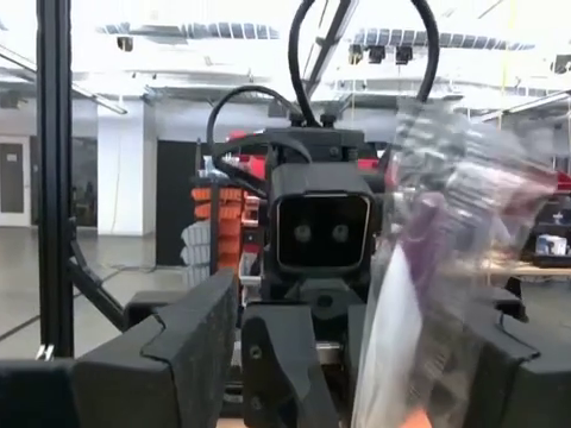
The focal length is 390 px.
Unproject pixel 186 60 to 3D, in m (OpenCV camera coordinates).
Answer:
(-1.171, -1.809, 4.478)

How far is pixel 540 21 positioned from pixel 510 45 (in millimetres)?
293

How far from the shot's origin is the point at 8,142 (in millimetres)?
5182

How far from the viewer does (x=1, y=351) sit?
7.958 ft

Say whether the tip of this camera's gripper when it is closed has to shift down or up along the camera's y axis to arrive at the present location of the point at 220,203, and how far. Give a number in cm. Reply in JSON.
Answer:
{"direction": "up", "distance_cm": 8.7}

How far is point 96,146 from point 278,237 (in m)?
5.648

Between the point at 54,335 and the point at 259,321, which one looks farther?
the point at 54,335

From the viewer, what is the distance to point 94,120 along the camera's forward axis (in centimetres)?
509.5

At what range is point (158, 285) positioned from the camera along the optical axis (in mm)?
3778

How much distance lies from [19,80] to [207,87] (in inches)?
94.70

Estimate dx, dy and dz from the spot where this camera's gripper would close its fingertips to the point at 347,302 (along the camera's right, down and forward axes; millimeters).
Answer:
(23, 23, 76)

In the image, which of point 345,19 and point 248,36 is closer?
point 345,19

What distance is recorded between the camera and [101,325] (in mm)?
2864

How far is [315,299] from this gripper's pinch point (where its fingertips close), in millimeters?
80

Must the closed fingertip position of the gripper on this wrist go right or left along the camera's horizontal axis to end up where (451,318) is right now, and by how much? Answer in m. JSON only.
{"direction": "right", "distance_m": 0.024}

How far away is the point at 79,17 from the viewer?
357.8 centimetres

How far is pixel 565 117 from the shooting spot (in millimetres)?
4714

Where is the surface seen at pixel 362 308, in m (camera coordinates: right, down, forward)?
(0.033, 0.041, 0.168)

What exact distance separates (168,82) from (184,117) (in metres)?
0.480

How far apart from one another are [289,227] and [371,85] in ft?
16.386

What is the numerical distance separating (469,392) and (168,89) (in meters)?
5.481

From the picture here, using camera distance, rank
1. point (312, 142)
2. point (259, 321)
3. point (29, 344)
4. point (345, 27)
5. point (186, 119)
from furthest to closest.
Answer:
1. point (186, 119)
2. point (345, 27)
3. point (29, 344)
4. point (312, 142)
5. point (259, 321)

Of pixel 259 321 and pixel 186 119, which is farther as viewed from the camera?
pixel 186 119

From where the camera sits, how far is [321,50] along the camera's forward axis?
3182mm

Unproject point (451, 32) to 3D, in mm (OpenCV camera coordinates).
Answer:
(1628, -1784, 3814)

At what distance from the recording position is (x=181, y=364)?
0.060 metres

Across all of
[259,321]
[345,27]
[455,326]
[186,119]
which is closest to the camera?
[455,326]
